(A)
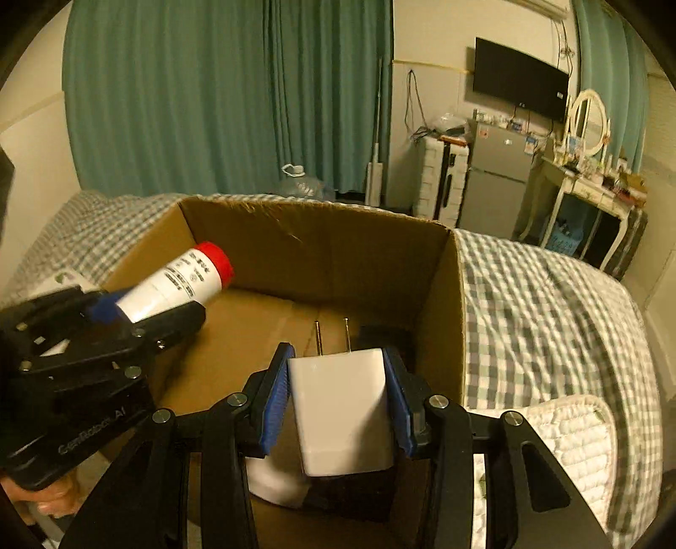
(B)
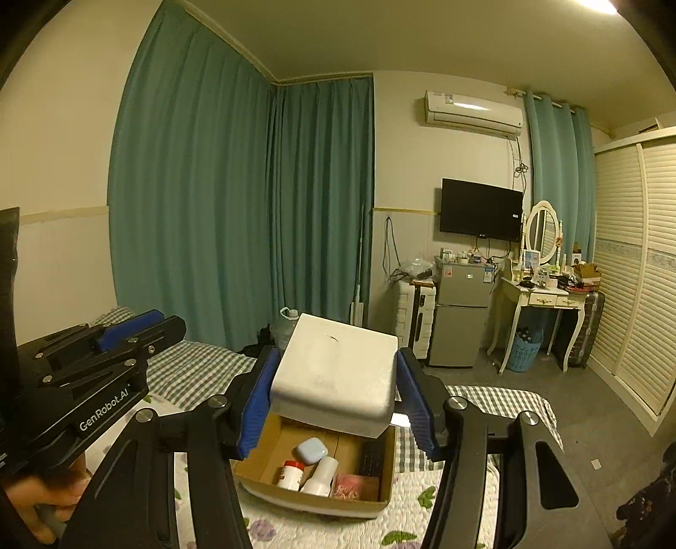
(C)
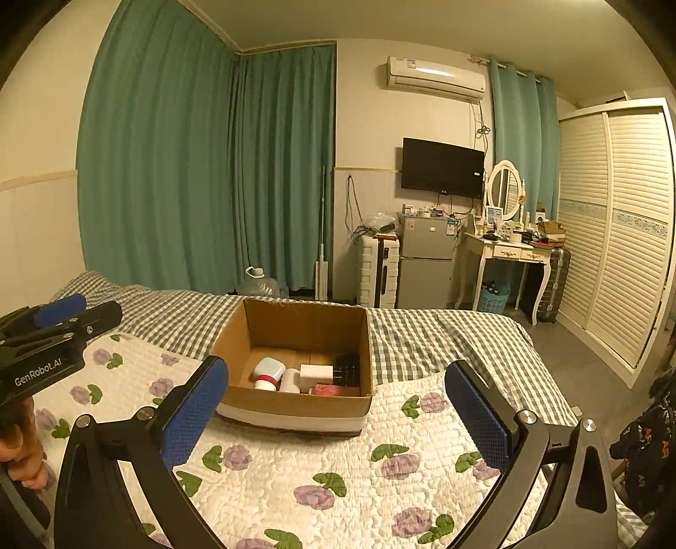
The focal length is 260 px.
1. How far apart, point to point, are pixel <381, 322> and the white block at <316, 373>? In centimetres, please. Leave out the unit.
23.8
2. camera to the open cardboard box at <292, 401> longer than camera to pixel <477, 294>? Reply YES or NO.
NO.
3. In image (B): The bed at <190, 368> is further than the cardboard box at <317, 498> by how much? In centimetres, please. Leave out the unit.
33.0
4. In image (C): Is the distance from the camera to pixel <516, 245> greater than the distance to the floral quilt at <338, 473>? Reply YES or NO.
YES.
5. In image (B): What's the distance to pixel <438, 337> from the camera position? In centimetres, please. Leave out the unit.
175.4
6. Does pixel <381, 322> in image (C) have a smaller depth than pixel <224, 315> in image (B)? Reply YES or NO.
YES.
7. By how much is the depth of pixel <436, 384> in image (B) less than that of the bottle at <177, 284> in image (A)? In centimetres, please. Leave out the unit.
3.6
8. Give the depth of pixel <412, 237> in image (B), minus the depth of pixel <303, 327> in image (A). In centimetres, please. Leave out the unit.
180.3
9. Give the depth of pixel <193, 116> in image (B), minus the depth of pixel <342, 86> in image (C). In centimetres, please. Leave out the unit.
-66.6
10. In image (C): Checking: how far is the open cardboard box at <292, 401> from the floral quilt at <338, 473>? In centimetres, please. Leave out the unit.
11.6
